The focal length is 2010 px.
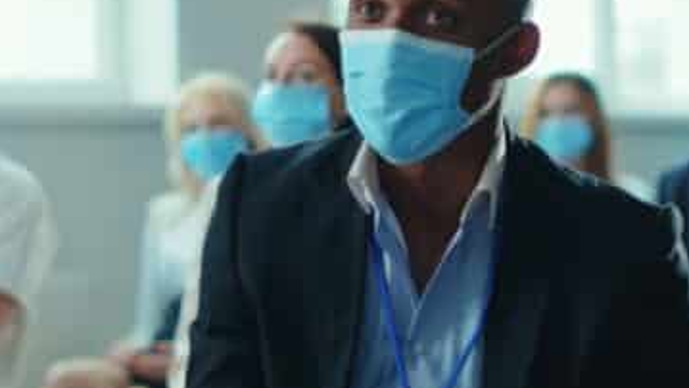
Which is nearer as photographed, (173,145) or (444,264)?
(444,264)

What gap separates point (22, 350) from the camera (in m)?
5.17

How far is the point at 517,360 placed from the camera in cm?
215

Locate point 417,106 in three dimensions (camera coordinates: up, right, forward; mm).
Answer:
(104, 87, 2395)

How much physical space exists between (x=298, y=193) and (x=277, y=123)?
82.9 inches

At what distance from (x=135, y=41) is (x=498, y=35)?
14.7ft

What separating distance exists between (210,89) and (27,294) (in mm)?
750

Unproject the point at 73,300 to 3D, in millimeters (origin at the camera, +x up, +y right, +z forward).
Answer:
(-336, -850, 6378)

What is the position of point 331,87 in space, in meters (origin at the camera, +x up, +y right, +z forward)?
(0.23, -0.03, 4.30)

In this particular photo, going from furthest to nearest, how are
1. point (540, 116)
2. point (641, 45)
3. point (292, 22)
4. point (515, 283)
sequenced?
point (641, 45) → point (540, 116) → point (292, 22) → point (515, 283)

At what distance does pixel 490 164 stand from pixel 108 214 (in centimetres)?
421

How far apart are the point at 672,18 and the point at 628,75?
323 millimetres

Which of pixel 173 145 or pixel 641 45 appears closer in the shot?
pixel 173 145

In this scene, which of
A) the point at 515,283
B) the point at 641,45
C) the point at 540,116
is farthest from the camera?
the point at 641,45

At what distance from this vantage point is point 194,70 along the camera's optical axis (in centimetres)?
654

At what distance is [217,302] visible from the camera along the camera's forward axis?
2329 millimetres

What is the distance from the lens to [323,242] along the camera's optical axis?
2.29m

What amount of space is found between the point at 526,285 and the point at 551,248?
0.05 metres

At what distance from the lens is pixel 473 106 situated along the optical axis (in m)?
2.42

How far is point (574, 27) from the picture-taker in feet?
26.1

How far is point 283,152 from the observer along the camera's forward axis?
243 centimetres

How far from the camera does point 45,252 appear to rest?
518cm

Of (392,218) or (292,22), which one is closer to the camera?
(392,218)
